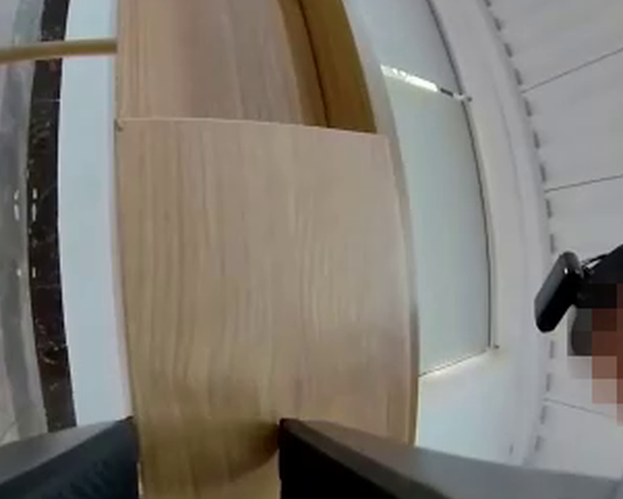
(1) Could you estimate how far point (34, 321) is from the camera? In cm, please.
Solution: 74.7 cm
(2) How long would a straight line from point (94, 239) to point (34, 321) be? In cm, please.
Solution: 36.1 cm
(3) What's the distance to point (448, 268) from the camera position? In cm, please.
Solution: 215.9 cm
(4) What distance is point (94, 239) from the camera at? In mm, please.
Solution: 899 mm
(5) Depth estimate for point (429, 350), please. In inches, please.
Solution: 78.1 in
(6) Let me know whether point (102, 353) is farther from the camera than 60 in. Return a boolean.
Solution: False
